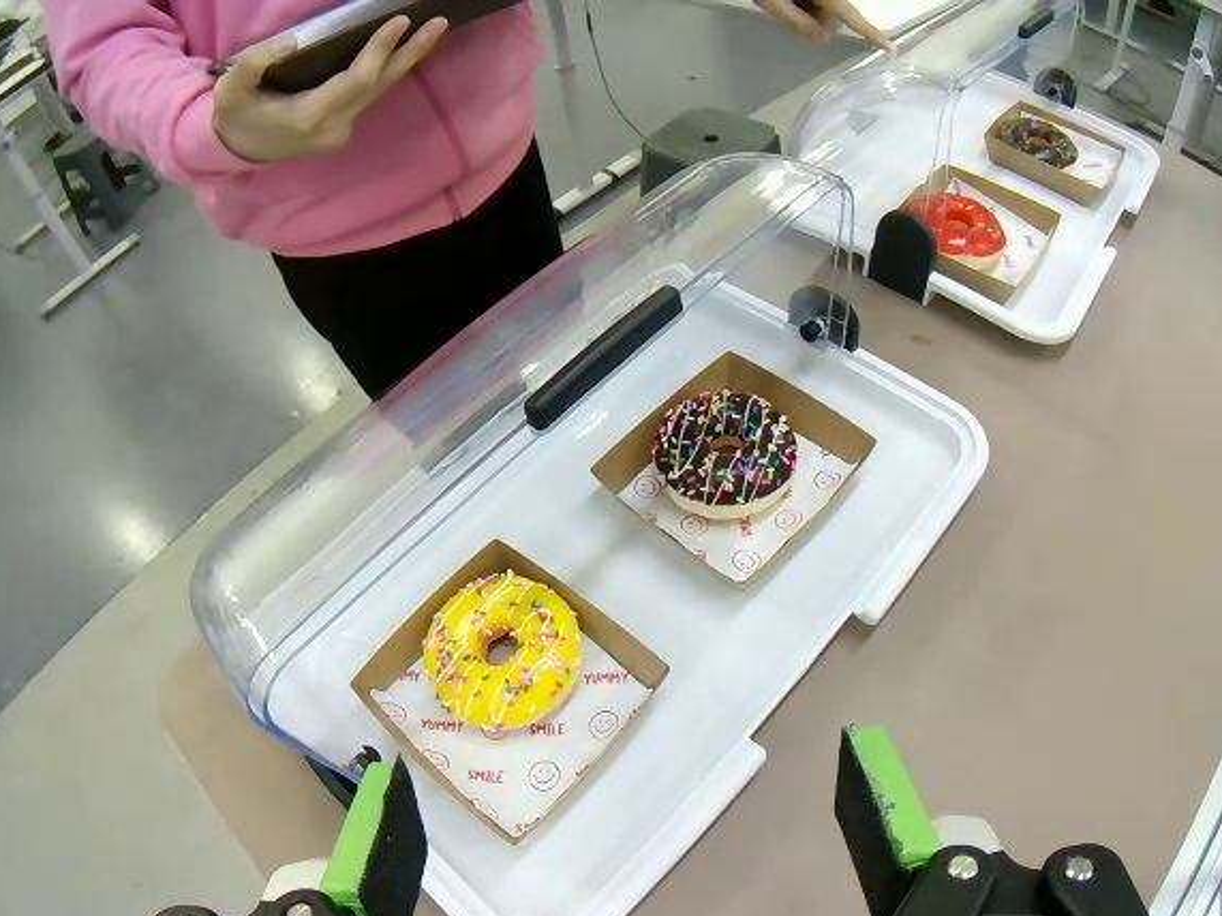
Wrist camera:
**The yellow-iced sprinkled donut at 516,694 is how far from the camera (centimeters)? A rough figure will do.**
about 42cm

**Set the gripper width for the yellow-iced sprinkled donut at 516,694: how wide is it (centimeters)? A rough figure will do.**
about 9cm

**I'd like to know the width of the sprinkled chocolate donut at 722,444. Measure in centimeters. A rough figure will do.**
about 9cm

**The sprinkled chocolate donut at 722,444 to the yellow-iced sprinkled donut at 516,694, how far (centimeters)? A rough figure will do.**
about 20cm

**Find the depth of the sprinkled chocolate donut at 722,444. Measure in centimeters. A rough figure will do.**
about 49cm

